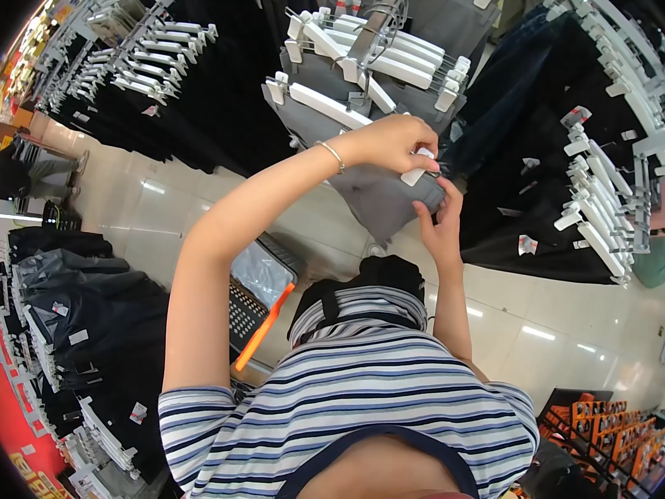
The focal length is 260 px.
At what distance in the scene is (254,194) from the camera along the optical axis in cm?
25.0

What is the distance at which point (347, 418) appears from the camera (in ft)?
0.618

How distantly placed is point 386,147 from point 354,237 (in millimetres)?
1297

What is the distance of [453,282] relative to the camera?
14.56 inches

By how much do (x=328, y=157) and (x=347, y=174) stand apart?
20.4 cm

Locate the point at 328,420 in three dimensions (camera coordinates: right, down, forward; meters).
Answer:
(-0.005, 0.147, 0.185)

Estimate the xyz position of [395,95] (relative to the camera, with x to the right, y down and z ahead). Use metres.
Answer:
(0.112, -0.281, 0.395)

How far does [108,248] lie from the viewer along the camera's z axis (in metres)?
1.800

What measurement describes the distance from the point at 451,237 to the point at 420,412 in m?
0.246

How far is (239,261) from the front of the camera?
1306 millimetres

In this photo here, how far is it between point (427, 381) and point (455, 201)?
0.781ft

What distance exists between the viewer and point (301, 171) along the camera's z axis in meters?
0.259

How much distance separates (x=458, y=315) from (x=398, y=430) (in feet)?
0.901

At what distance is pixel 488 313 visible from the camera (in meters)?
1.379

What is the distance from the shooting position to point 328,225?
62.73 inches

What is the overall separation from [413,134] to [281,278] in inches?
45.45

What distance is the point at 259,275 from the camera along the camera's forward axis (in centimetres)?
130.0

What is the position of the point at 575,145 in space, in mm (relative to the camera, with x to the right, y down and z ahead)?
(442, -193, 277)
